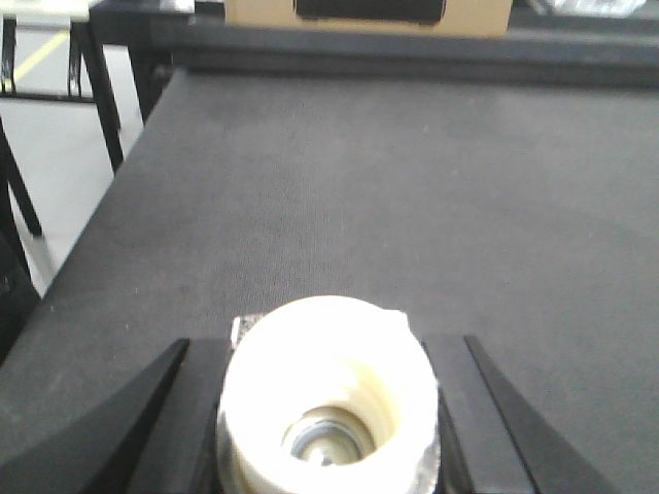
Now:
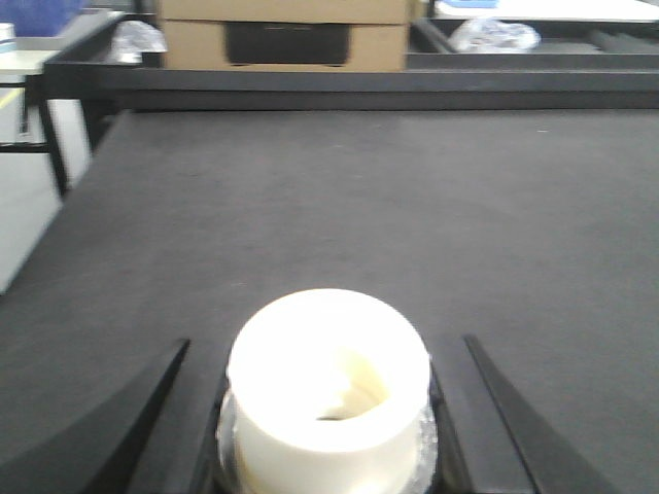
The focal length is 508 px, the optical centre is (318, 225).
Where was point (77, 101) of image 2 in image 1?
[127, 49]
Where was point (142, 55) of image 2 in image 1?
[198, 4]
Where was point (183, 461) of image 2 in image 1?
on the gripper
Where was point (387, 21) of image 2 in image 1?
out of view
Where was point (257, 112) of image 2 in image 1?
[328, 79]
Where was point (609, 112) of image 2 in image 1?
out of view
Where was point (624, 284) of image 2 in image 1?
out of view
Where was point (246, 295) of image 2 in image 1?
hidden
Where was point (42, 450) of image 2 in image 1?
on the gripper
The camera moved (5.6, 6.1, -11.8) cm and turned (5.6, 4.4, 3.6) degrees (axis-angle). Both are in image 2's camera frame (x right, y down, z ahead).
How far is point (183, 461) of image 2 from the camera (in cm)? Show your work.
In image 1: it moves with the camera, so can't triangulate
Depth ~ 7.8 cm
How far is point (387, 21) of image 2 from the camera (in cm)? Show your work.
In image 1: out of view, so can't triangulate
Depth ~ 94.2 cm
